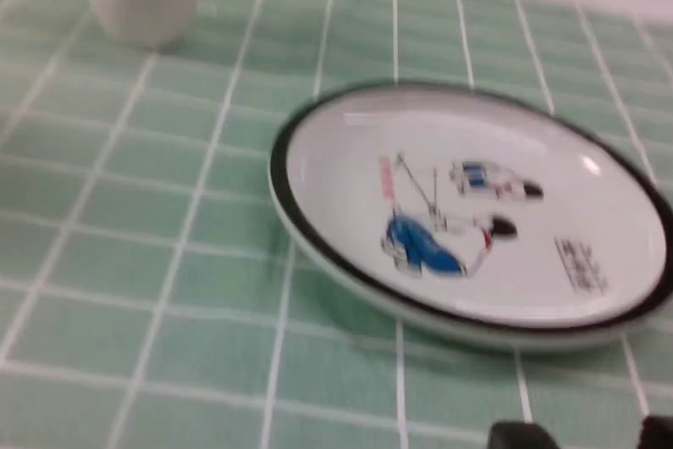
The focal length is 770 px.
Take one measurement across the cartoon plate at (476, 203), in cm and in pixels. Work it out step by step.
Real span ≈ 18.4 cm
Opposite edges: (279, 131), (669, 299)
Span in pixels = √((669 − 279)² + (299 − 131)²) = 425 px
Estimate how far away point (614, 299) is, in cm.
32.7
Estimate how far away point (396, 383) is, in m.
0.288
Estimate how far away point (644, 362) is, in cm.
31.9
